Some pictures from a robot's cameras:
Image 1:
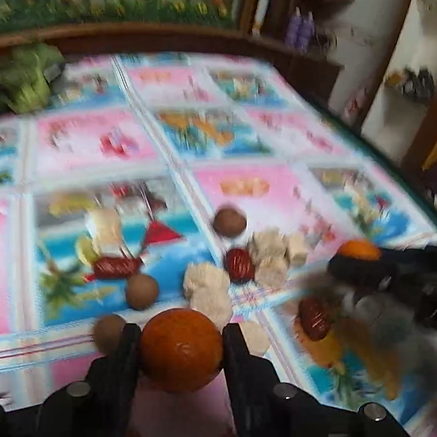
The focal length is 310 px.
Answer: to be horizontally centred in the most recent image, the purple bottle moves left.
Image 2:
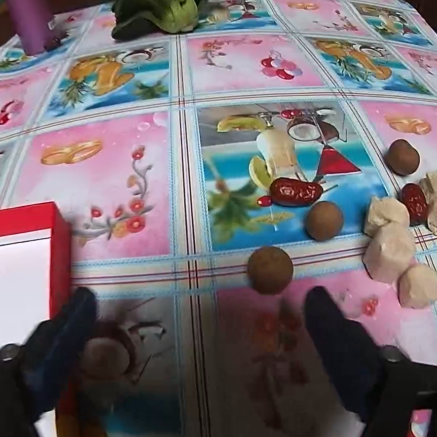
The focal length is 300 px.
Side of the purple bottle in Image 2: left.
